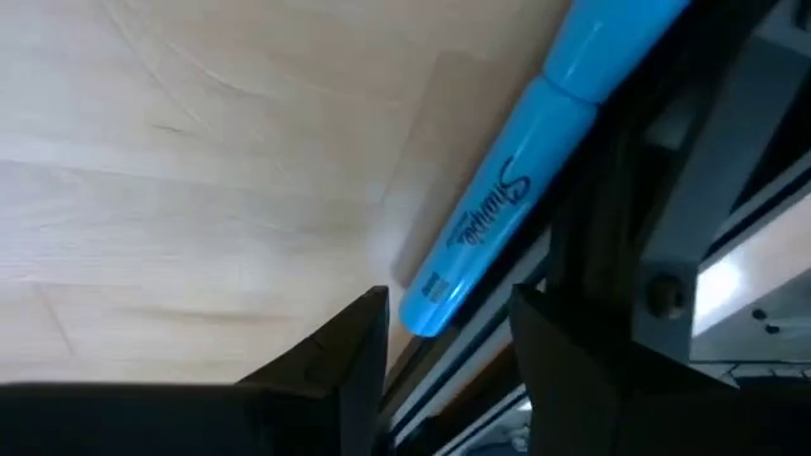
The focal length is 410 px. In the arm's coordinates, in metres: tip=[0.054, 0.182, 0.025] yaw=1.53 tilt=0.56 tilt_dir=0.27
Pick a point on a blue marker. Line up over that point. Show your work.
Blue marker: at (508, 202)
Spot straight below the gripper: (416, 191)
Error right in the image: about 0.023 m
Error up in the image: about 0.010 m, after correcting for the viewing angle (in raw pixels, the point is below the landing spot)
Image right, in the arm's axes = (cos(yaw), sin(yaw)) = (cos(1.53), sin(1.53)) = (0.041, 0.999)
Image up, in the arm's axes = (-sin(yaw), cos(yaw)) = (-0.999, 0.041)
Move = error right * image right + error up * image up = 0.023 * (0.041, 0.999) + 0.010 * (-0.999, 0.041) = (-0.009, 0.023) m
Goal = tip + move = (0.054, 0.182) + (-0.009, 0.023) = (0.045, 0.205) m
Length of the move = sqrt((-0.009)^2 + 0.023^2) = 0.025 m
Lined up already (within 0.02 m)? 0.025 >= 0.02, so no
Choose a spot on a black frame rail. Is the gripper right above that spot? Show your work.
Black frame rail: at (596, 241)
Spot straight below the gripper: (416, 191)
Error right in the image: about 0.041 m
Error up in the image: about 0.012 m, after correcting for the viewing angle (in raw pixels, the point is below the landing spot)
Image right, in the arm's axes = (cos(yaw), sin(yaw)) = (cos(1.53), sin(1.53)) = (0.041, 0.999)
Image up, in the arm's axes = (-sin(yaw), cos(yaw)) = (-0.999, 0.041)
Move = error right * image right + error up * image up = 0.041 * (0.041, 0.999) + 0.012 * (-0.999, 0.041) = (-0.010, 0.041) m
Goal = tip + move = (0.054, 0.182) + (-0.010, 0.041) = (0.044, 0.223) m
Length of the move = sqrt((-0.010)^2 + 0.041^2) = 0.042 m
Lined up (within 0.02 m)? 0.042 >= 0.02, so no
